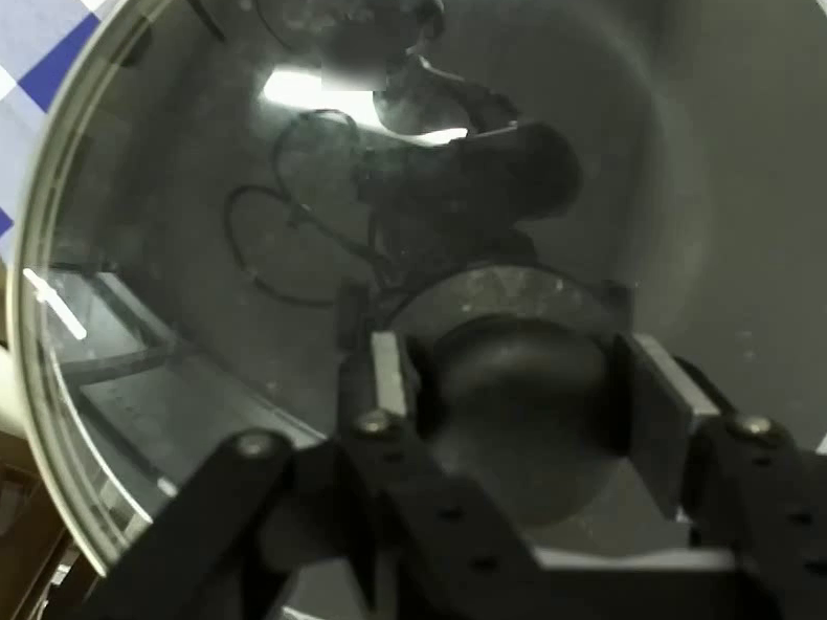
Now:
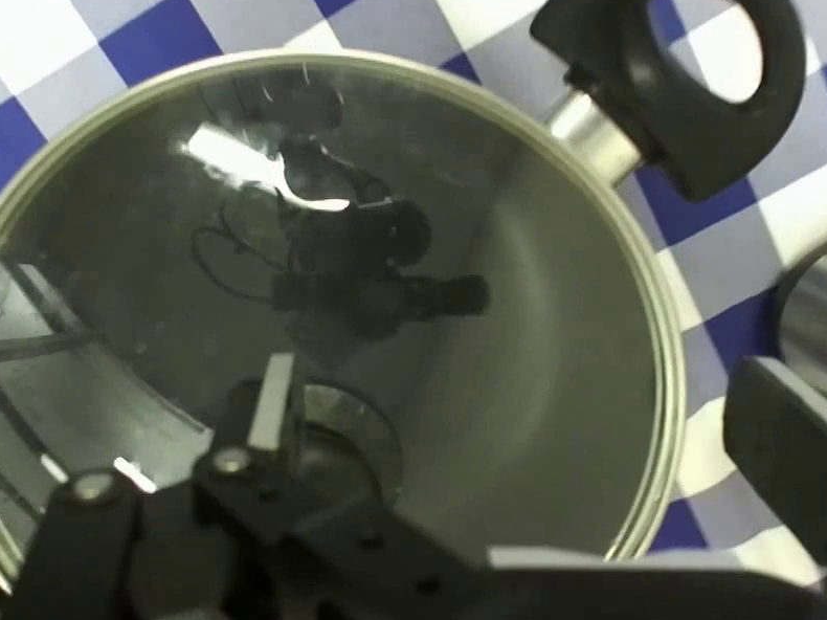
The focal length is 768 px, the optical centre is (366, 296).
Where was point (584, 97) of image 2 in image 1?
out of view
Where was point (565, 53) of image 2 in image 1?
out of view
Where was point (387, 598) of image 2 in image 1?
on the gripper
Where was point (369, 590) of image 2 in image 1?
on the gripper
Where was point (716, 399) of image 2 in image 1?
out of view
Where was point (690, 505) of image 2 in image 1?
out of view
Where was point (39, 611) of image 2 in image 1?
on the gripper
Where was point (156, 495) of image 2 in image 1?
on the gripper
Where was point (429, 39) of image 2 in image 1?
out of view
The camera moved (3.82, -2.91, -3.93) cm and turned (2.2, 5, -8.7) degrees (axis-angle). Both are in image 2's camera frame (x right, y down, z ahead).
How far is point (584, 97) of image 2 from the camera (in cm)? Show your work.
Match in image 1: out of view, so can't triangulate
Estimated depth ~ 22.8 cm
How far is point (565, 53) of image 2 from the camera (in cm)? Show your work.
Match in image 1: out of view, so can't triangulate
Estimated depth ~ 22.4 cm
